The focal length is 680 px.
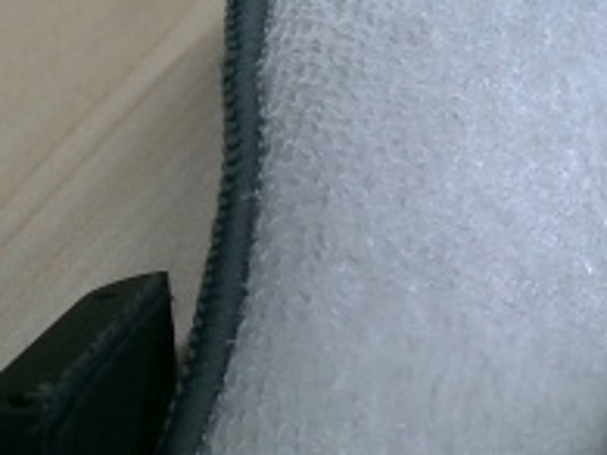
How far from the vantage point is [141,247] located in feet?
0.38

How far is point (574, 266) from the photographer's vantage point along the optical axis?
9.3cm

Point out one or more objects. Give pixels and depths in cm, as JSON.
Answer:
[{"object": "insole", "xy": [471, 257], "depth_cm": 9.2}]

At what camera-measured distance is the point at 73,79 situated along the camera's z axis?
131 millimetres

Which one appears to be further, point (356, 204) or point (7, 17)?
point (7, 17)

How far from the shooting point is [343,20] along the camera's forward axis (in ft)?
0.36

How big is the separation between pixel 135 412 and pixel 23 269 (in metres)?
0.05

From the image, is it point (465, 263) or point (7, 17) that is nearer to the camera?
point (465, 263)

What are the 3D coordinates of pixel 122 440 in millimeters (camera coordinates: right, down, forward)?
(-20, 24, 75)

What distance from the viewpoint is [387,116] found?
10.1cm

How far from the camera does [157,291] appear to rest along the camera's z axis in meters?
0.09

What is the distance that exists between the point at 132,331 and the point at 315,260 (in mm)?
25

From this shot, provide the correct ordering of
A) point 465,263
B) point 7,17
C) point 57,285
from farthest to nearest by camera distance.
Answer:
point 7,17
point 57,285
point 465,263

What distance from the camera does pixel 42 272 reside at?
0.373ft

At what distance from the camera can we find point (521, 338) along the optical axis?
0.09 metres

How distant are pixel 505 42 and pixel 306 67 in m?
0.04

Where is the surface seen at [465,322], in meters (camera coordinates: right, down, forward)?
(0.022, 0.013, 0.088)

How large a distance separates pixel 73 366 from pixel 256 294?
0.03m
